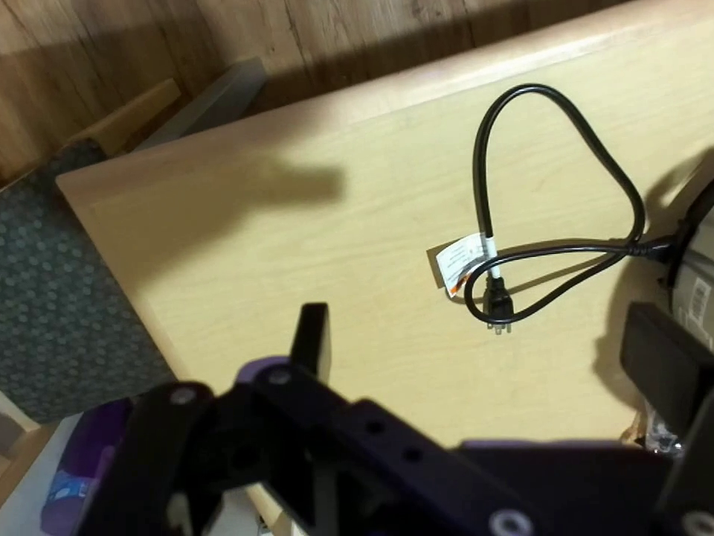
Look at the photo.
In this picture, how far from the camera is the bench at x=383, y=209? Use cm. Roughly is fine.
About 50 cm
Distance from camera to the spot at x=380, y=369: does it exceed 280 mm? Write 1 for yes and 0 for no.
1
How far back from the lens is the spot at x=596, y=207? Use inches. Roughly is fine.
About 20 in
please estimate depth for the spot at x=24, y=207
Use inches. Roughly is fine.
About 33 in
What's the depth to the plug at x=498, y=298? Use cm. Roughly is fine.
About 52 cm
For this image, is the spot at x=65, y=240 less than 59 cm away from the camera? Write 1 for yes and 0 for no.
0
